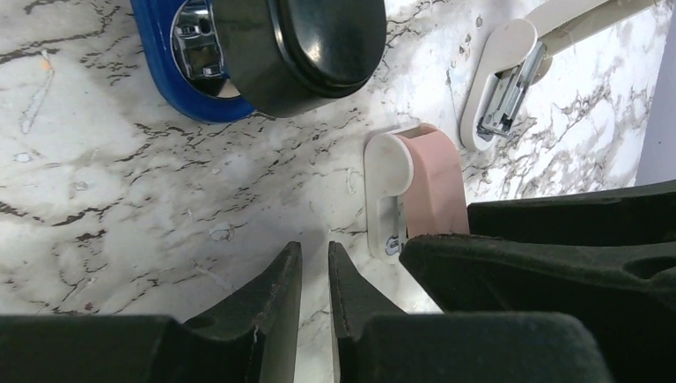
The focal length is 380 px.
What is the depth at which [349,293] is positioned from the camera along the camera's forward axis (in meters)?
0.091

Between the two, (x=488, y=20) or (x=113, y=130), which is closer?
(x=113, y=130)

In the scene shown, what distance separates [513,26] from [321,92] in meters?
0.166

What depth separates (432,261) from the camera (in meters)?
0.135

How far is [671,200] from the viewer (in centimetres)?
11.4

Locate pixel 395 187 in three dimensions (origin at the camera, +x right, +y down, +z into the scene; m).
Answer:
(0.023, -0.002, 0.156)

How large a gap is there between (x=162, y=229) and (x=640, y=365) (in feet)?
0.435

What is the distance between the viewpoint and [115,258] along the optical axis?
0.110 meters

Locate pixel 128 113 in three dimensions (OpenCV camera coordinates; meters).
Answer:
(-0.058, -0.022, 0.104)

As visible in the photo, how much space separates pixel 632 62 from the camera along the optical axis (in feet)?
1.212

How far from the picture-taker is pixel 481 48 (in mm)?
204

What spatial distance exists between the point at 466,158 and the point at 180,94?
6.40 inches

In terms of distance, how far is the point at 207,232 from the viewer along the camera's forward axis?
12.6 centimetres

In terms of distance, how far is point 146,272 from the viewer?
116 mm

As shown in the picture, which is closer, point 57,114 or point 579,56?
point 57,114

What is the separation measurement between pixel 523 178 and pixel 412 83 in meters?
0.144

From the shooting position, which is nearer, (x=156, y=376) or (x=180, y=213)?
(x=156, y=376)
